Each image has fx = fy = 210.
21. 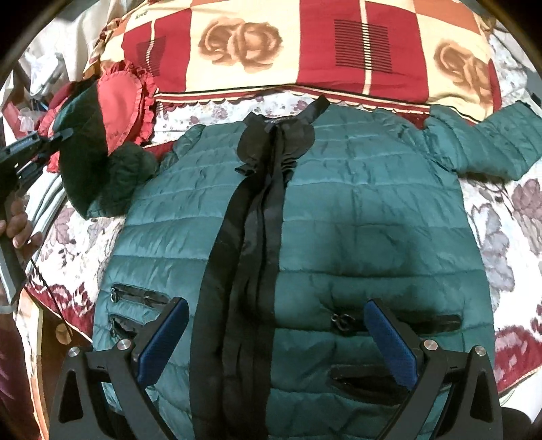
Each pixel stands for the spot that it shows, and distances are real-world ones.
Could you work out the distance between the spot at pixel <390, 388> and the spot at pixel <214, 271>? 17.1 cm
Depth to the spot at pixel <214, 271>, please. 17.0 cm
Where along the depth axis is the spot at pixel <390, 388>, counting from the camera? 10.6 cm
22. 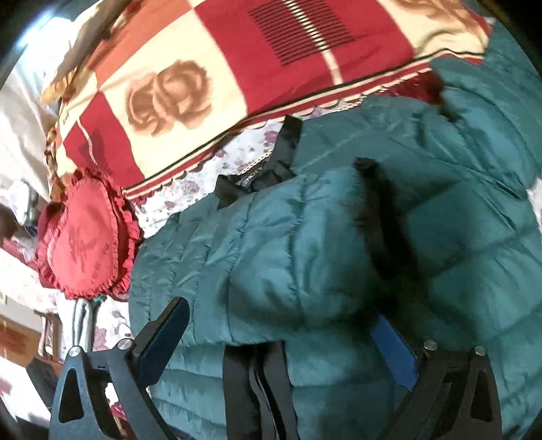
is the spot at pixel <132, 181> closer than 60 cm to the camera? yes
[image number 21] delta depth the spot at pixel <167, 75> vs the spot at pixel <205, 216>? 14.1 cm
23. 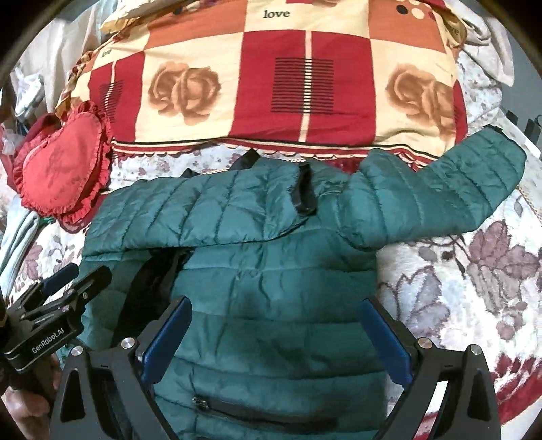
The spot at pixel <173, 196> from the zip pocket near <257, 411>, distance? 28.2 cm
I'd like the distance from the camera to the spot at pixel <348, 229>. 19.4 cm
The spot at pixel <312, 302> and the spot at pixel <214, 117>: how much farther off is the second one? 19.3 cm
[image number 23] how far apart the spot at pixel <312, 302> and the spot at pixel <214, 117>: 39.2 cm
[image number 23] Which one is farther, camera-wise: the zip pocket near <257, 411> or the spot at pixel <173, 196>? the spot at pixel <173, 196>
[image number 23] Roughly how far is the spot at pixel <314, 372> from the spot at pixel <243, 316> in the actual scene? 7.6 cm
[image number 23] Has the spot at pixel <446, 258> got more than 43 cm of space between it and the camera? no
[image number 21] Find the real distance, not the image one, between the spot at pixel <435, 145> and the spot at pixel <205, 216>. 27.8 cm
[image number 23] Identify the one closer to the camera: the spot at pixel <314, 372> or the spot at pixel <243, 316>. the spot at pixel <314, 372>
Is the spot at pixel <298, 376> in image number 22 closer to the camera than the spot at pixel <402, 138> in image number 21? yes
